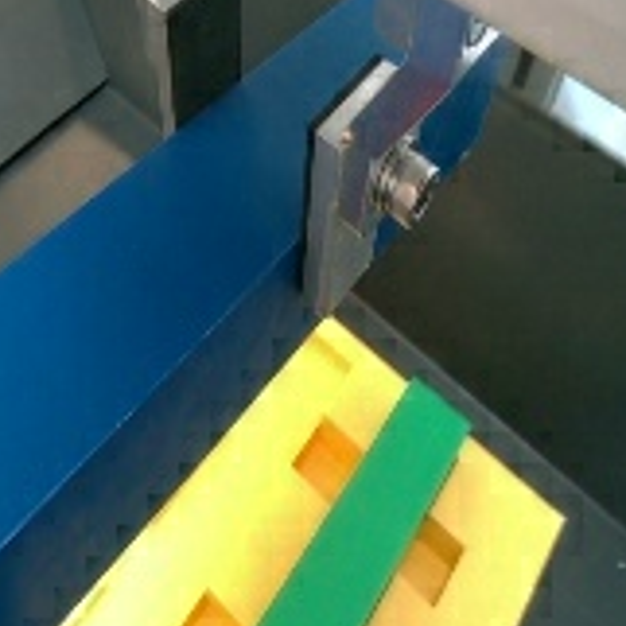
The point at (289, 592) sits 28.4 centimeters from the camera.
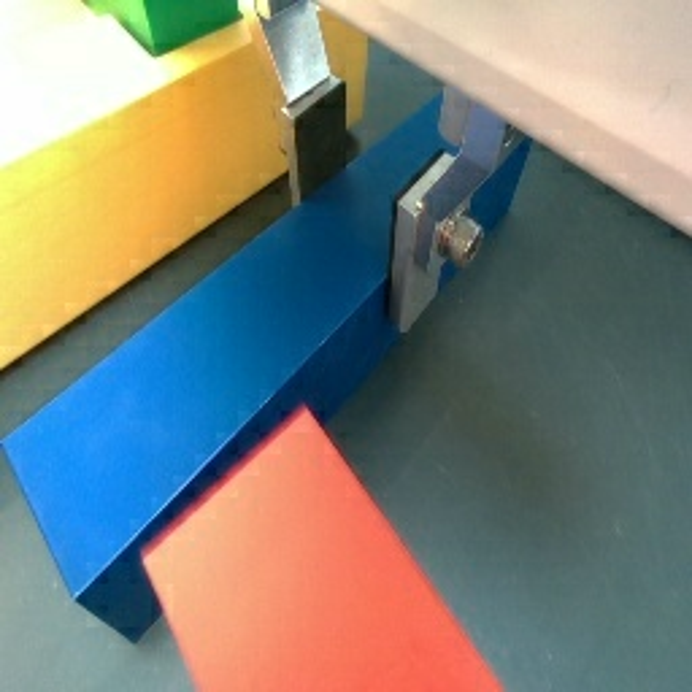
The point at (674, 455) sits 14.7 centimeters from the camera.
